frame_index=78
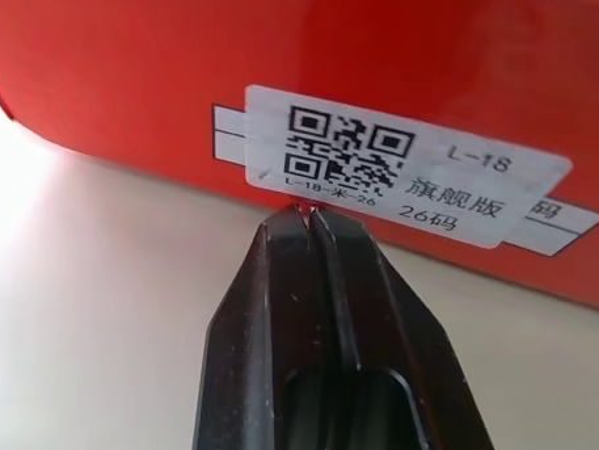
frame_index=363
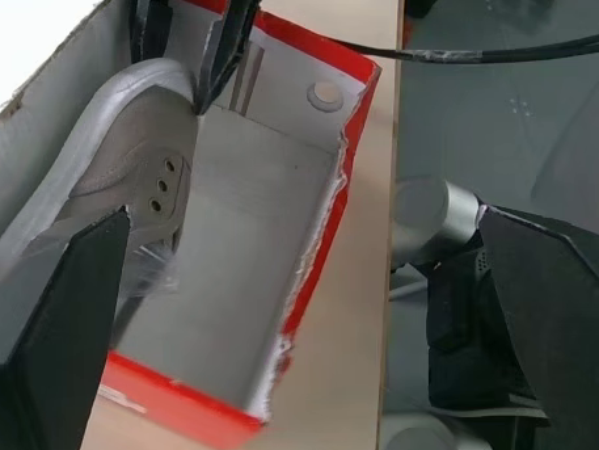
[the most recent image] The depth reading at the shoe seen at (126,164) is 20.4 centimeters.
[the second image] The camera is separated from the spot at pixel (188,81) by 24.5 centimeters.
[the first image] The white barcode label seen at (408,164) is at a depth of 8.3 centimeters.
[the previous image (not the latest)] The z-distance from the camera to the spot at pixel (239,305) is 6.9 centimeters.
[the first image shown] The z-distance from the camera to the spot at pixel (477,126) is 7.3 centimeters.
